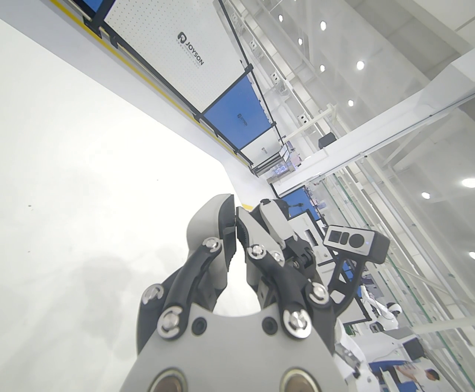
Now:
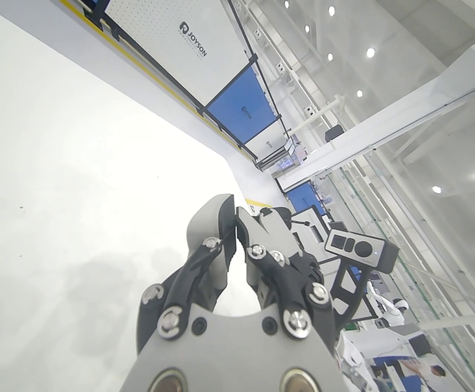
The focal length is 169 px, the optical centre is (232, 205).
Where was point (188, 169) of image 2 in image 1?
[186, 173]
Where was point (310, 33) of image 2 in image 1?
[303, 45]
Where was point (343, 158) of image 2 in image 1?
[335, 165]
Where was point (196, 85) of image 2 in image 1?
[193, 92]
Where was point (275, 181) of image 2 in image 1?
[270, 186]
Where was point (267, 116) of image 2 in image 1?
[262, 123]
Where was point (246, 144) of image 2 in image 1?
[242, 150]
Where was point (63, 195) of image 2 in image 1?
[68, 195]
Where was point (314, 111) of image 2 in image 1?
[307, 119]
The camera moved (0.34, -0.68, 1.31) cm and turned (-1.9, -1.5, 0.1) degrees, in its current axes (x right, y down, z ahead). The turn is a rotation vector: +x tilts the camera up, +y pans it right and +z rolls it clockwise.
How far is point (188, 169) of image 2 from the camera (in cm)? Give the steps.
Match in image 1: (186, 173)
Lens distortion: small
With the camera's turn undone = (186, 173) rotated by (1.9, 1.5, -0.1) degrees = (190, 167)
Shift in x = 190 - 188 = 2 px, too small to triangulate
Estimated depth ≈ 46.1 cm
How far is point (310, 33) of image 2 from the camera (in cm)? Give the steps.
Match in image 1: (303, 45)
Lens distortion: too large to triangulate
Estimated depth ≈ 392.8 cm
